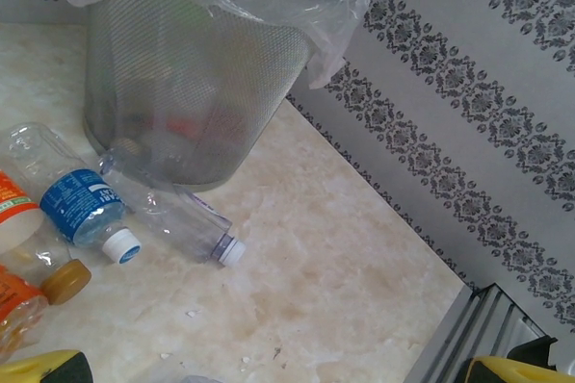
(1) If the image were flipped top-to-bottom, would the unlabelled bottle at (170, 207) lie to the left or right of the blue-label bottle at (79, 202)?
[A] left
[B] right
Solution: B
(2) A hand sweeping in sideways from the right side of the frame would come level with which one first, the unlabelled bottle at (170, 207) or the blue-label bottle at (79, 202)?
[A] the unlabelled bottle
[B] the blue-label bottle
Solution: A
